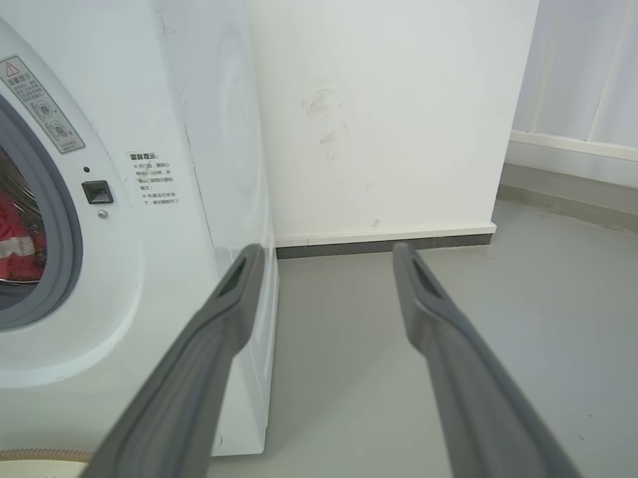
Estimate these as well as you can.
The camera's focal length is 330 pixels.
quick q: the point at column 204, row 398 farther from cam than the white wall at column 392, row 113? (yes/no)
No

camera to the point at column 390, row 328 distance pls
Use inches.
30.7

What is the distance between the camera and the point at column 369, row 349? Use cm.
73.3

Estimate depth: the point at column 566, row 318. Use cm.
76.0

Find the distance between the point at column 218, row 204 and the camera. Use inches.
14.0

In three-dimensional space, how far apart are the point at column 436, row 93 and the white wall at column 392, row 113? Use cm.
11.9

